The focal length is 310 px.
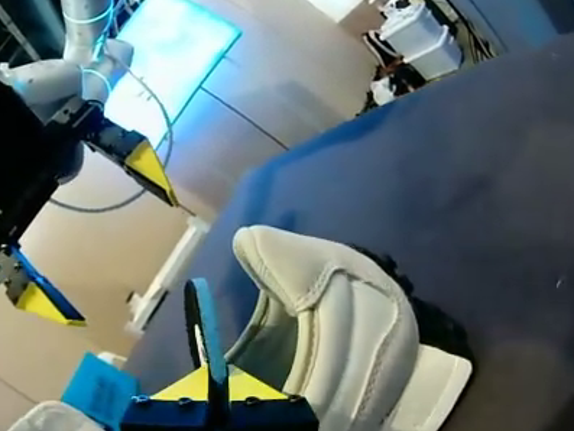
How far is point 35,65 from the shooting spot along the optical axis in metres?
0.240

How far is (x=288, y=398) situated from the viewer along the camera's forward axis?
81 millimetres

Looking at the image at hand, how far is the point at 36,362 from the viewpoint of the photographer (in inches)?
60.84

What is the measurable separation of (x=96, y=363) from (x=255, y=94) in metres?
2.049

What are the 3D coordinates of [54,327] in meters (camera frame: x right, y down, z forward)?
(-1.885, 0.904, 1.851)

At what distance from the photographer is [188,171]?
2018 millimetres

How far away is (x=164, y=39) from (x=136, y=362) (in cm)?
174.4

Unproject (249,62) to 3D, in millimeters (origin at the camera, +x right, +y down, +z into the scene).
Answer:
(-229, -1165, 2116)

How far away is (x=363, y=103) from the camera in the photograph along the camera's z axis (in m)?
2.588

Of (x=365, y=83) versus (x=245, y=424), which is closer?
(x=245, y=424)

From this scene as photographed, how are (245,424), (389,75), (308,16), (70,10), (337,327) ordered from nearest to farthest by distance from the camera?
(245,424)
(337,327)
(70,10)
(389,75)
(308,16)

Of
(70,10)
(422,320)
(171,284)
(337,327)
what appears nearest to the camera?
(337,327)

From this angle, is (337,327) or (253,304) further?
(253,304)

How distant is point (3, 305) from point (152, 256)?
1434 millimetres

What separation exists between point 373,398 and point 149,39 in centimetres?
200.3

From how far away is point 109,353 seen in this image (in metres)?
1.878

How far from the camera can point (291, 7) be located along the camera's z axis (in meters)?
2.292

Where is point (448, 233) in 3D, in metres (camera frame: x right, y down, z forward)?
(0.114, 0.009, 0.192)

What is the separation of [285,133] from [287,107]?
0.211m

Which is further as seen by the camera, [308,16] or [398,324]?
[308,16]

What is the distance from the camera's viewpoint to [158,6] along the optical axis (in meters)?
1.455

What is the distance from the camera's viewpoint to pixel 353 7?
232.2 centimetres

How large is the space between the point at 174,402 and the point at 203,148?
210.4 centimetres
